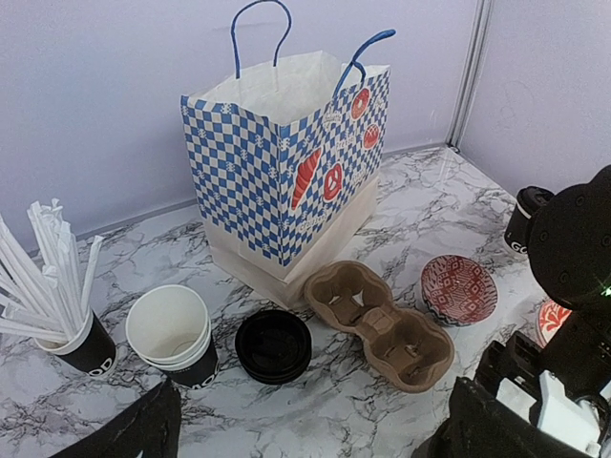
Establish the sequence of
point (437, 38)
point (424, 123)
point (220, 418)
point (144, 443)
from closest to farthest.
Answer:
point (144, 443), point (220, 418), point (437, 38), point (424, 123)

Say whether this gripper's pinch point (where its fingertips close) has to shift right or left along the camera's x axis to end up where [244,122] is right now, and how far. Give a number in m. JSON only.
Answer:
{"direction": "left", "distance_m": 0.064}

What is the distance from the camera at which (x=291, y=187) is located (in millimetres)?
316

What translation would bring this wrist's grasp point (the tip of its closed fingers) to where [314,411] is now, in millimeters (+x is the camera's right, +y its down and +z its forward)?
(3, 156, 251)

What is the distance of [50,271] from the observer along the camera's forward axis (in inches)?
8.14

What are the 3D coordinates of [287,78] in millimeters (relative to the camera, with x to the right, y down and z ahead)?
(-36, -240, 454)

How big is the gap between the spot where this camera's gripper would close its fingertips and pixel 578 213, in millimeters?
144

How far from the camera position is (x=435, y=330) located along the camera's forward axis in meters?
0.378

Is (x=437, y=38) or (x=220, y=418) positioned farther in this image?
(x=437, y=38)

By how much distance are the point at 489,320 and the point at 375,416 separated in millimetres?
235

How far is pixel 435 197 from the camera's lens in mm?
653

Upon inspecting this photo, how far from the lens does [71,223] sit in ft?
1.720

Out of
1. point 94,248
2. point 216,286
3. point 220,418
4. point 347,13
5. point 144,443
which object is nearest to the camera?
point 144,443

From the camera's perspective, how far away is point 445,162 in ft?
2.507

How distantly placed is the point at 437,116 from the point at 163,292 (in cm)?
80.7

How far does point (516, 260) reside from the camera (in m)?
0.523

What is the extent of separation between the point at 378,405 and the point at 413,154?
62.9cm

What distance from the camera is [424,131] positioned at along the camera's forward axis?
32.20 inches

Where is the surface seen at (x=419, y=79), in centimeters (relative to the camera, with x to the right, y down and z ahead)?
(26.4, -38.0, 69.3)

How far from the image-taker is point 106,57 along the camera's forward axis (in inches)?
14.98

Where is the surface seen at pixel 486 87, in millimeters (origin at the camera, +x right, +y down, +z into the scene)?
(472, -400, 719)

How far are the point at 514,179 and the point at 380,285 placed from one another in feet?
1.902

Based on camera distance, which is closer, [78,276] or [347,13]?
[78,276]

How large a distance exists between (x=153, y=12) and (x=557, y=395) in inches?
25.02

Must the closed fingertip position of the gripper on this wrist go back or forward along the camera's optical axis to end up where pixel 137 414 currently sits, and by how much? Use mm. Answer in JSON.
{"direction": "back", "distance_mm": 24}

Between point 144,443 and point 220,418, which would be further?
point 220,418

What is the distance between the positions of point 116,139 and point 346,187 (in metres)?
0.403
